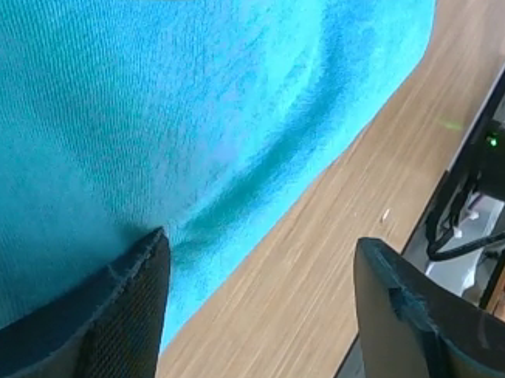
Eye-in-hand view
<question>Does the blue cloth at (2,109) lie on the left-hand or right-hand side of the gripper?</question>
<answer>Left</answer>
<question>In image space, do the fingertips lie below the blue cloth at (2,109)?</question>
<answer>Yes</answer>
